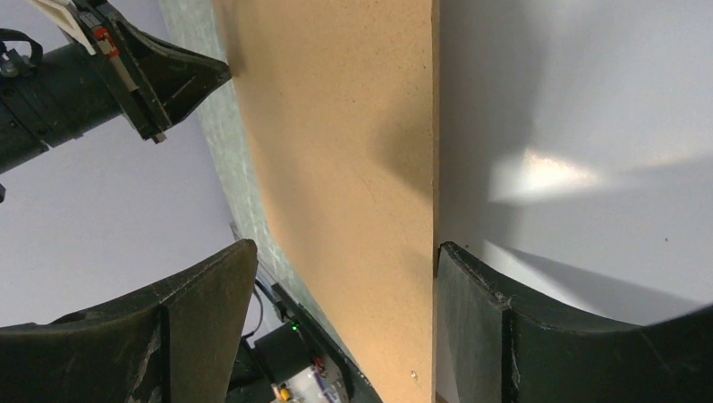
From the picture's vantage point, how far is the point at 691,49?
84 millimetres

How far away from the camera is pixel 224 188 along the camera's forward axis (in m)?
0.654

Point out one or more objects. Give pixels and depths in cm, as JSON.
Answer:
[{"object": "white sheet", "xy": [601, 121], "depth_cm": 10.5}, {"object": "board", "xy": [351, 148], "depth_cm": 19.2}]

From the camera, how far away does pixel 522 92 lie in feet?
0.401

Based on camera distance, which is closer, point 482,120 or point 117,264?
point 482,120

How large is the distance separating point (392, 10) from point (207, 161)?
576 millimetres

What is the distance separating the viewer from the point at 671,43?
8.6 cm

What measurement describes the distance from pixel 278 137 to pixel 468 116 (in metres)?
0.185

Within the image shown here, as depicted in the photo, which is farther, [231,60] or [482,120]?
[231,60]

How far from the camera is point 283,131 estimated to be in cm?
28.4

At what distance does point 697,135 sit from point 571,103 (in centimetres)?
3.1

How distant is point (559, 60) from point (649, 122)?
29mm

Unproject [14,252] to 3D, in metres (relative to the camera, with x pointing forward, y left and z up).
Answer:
(0.540, 0.476, -0.071)

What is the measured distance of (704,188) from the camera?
0.091 metres

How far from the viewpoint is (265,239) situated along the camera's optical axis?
0.527 meters

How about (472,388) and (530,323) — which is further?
(472,388)

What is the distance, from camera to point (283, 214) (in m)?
0.376

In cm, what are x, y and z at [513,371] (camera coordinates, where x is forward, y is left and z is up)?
(7.3, -3.0, -3.2)
